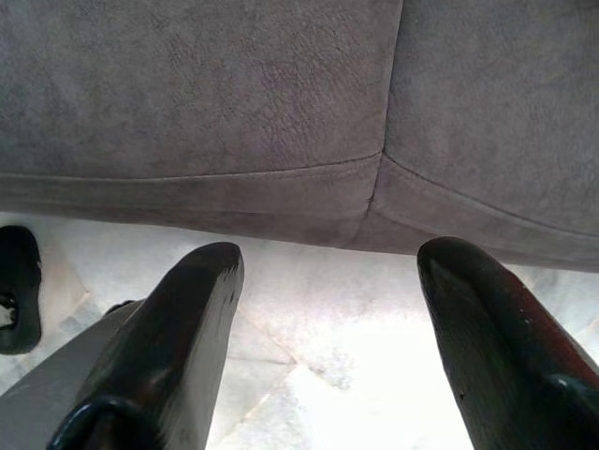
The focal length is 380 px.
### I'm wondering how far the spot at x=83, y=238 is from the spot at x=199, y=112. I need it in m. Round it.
approx. 0.48 m

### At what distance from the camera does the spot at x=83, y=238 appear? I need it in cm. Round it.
approx. 60 cm

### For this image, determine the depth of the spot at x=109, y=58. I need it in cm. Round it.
approx. 21 cm

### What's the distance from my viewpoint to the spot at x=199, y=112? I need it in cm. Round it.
approx. 22 cm

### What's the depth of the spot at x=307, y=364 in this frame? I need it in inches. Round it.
approx. 25 in

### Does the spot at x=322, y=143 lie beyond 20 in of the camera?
no

